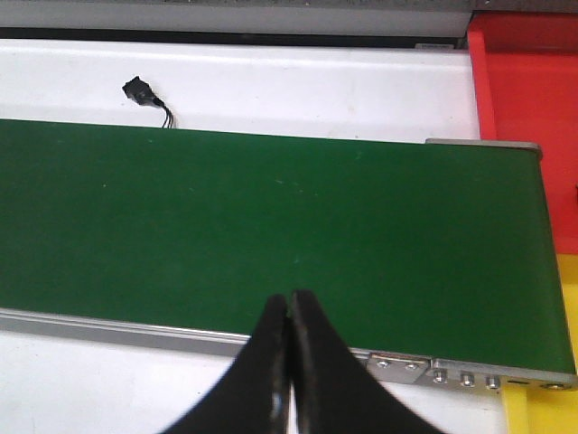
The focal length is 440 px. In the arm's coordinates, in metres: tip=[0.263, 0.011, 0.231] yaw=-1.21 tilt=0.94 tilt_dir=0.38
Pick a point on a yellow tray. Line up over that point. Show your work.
Yellow tray: pixel (547, 416)
Spot straight below the gripper: (306, 417)
Gap right in the picture ≈ 0.155 m
Gap up in the picture ≈ 0.008 m
Picture right, in the arm's axes = (cos(yaw), sin(yaw)) = (cos(-1.21), sin(-1.21)) = (0.353, -0.936)
Picture up, in the arm's axes = (-sin(yaw), cos(yaw)) = (0.936, 0.353)
Move = gap right × picture right + gap up × picture up = 0.155 × (0.353, -0.936) + 0.008 × (0.936, 0.353) = (0.062, -0.142) m
New position = tip + move = (0.263, 0.011) + (0.062, -0.142) = (0.325, -0.131) m
Length of the move = √(0.062² + (-0.142)²) = 0.155 m
Lined up before moving (within 0.02 m)? 0.155 ≥ 0.02, so no
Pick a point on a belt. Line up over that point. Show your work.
Belt: pixel (270, 227)
Spot straight below the gripper: (306, 417)
Gap right in the picture ≈ -0.020 m
Gap up in the picture ≈ 0.112 m
Picture right, in the arm's axes = (cos(yaw), sin(yaw)) = (cos(-1.21), sin(-1.21)) = (0.353, -0.936)
Picture up, in the arm's axes = (-sin(yaw), cos(yaw)) = (0.936, 0.353)
Move = gap right × picture right + gap up × picture up = -0.020 × (0.353, -0.936) + 0.112 × (0.936, 0.353) = (0.098, 0.058) m
New position = tip + move = (0.263, 0.011) + (0.098, 0.058) = (0.361, 0.069) m
Length of the move = √(0.098² + 0.058²) = 0.114 m
Lined up before moving (within 0.02 m)? 0.114 ≥ 0.02, so no
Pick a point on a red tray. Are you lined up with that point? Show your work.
Red tray: pixel (529, 81)
Spot straight below the gripper: (306, 417)
Gap right in the picture ≈ 0.219 m
Gap up in the picture ≈ 0.292 m
Picture right, in the arm's axes = (cos(yaw), sin(yaw)) = (cos(-1.21), sin(-1.21)) = (0.353, -0.936)
Picture up, in the arm's axes = (-sin(yaw), cos(yaw)) = (0.936, 0.353)
Move = gap right × picture right + gap up × picture up = 0.219 × (0.353, -0.936) + 0.292 × (0.936, 0.353) = (0.351, -0.102) m
New position = tip + move = (0.263, 0.011) + (0.351, -0.102) = (0.614, -0.091) m
Length of the move = √(0.351² + (-0.102)²) = 0.366 m
Lined up (within 0.02 m)? 0.366 ≥ 0.02, so no
